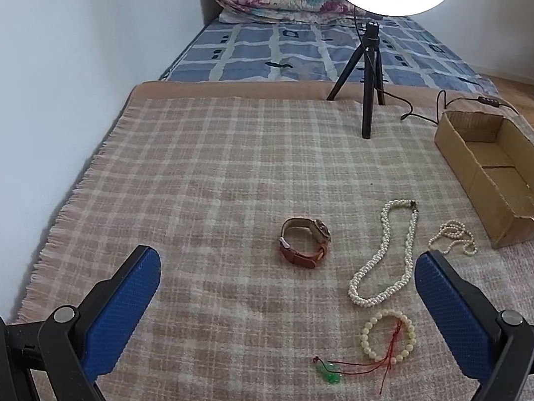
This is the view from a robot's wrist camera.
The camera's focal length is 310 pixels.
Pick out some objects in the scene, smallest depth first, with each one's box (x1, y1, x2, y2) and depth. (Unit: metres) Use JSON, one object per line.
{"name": "brown leather watch", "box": [279, 218, 330, 268], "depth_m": 0.348}
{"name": "white pearl necklace", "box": [428, 220, 477, 256], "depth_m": 0.361}

